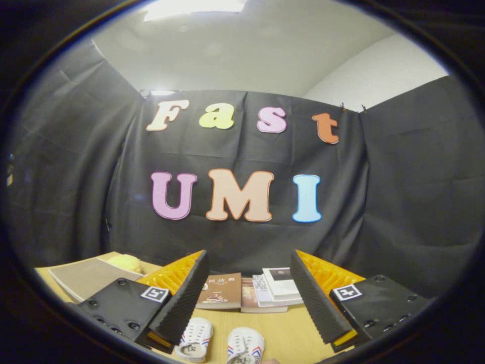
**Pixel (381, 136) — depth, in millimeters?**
780 mm

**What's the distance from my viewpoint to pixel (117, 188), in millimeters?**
904 mm

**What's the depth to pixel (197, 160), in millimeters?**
999 mm

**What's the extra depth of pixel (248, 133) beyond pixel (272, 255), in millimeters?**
202 mm

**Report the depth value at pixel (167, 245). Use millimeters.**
872 mm

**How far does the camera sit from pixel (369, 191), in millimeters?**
845 mm

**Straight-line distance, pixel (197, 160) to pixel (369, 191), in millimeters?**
1129 mm

